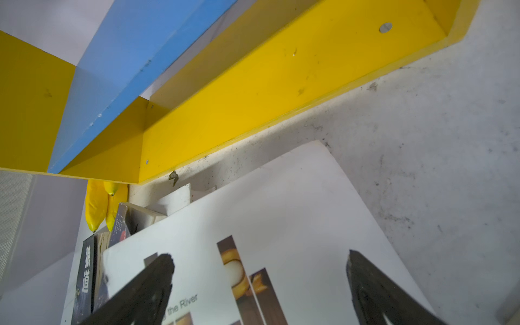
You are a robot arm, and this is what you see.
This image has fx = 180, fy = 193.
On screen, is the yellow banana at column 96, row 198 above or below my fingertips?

Above.

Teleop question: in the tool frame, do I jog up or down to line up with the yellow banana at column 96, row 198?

Down.

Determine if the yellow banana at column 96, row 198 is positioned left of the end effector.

Yes

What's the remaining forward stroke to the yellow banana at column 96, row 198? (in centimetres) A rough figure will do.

23 cm forward.

